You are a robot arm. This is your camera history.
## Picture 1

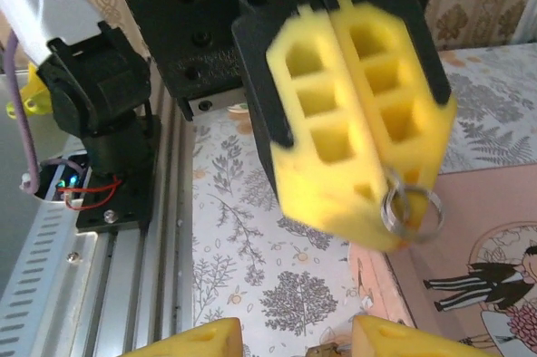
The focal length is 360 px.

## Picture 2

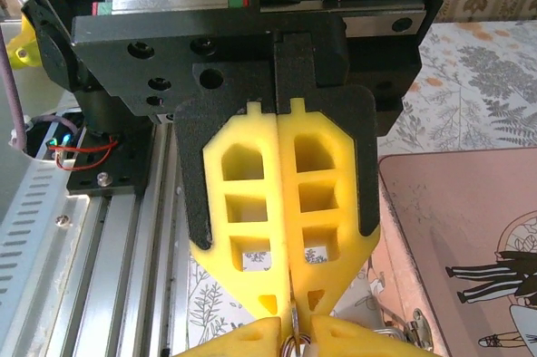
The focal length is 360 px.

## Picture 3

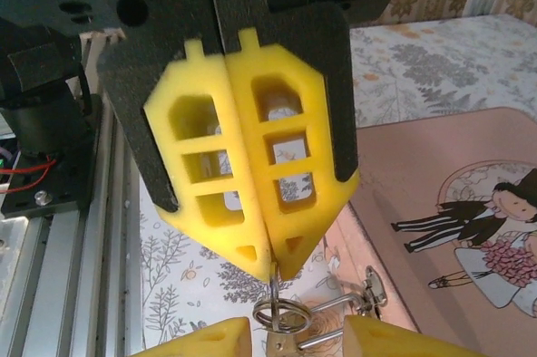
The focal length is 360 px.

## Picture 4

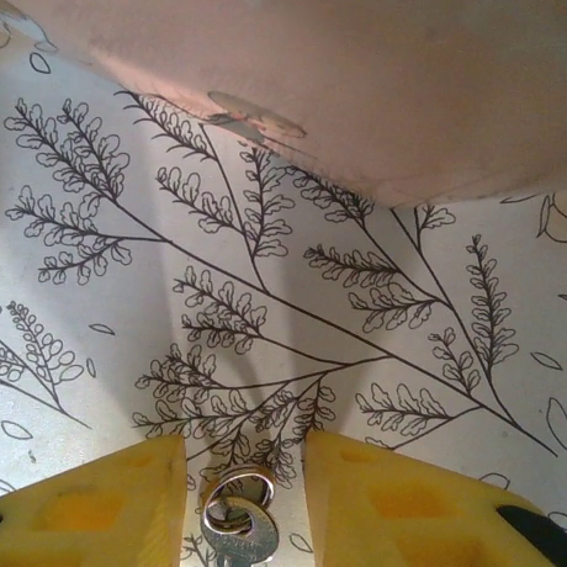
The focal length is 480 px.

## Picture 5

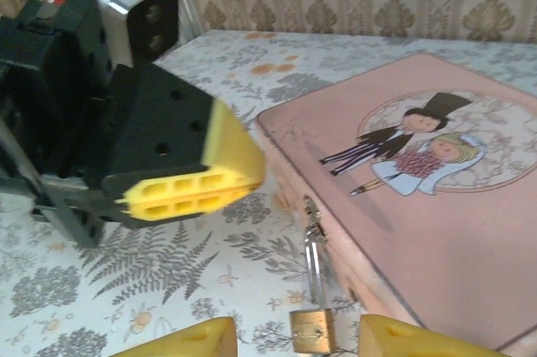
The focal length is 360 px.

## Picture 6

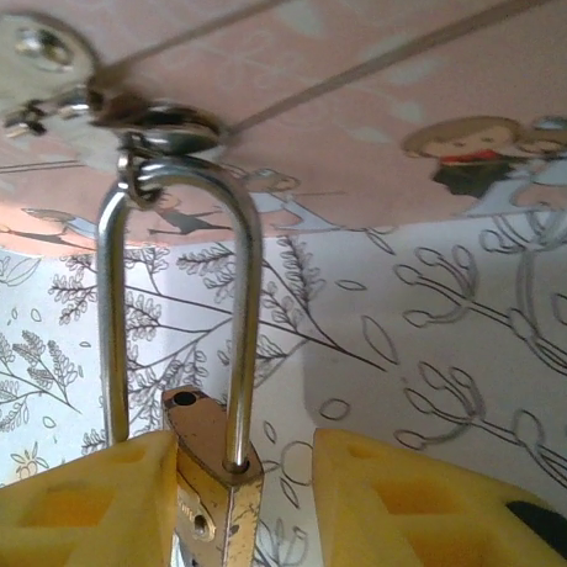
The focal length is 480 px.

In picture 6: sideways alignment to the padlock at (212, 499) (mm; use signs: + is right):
-6
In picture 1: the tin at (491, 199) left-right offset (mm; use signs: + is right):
149
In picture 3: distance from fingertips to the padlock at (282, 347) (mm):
134
